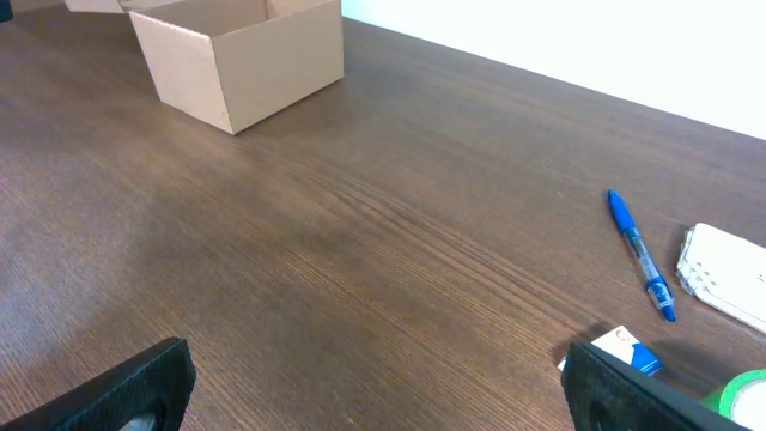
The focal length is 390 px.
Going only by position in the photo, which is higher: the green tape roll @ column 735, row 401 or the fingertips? the fingertips
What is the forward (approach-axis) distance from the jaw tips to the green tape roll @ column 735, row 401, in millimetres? 61 millimetres
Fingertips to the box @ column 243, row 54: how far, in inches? 14.8 inches
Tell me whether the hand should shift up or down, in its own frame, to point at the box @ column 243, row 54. up
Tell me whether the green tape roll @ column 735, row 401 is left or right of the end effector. right
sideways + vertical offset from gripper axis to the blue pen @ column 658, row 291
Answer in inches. 8.0 inches right, 3.8 inches down
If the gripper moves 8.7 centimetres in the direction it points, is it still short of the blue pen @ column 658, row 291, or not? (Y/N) Y
